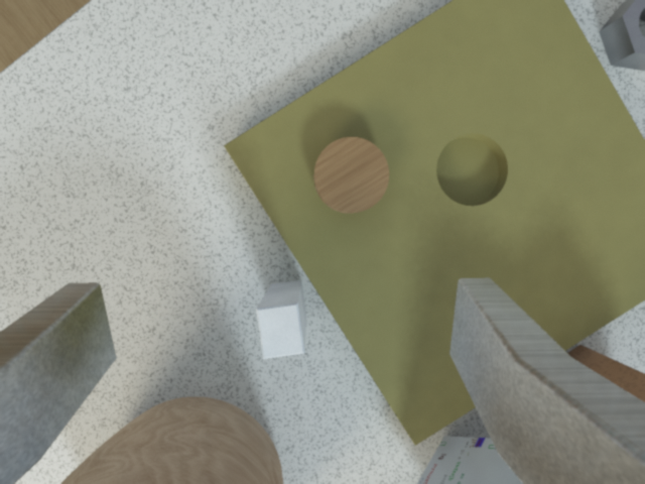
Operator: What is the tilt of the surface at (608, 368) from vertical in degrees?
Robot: 0 deg
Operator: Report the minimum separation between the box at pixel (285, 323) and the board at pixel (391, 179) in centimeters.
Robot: 0.5cm
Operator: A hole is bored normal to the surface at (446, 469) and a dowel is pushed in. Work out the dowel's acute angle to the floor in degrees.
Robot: 0 deg
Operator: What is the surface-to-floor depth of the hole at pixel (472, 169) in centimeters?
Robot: 1.3cm
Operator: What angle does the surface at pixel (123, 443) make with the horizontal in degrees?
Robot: 88 deg
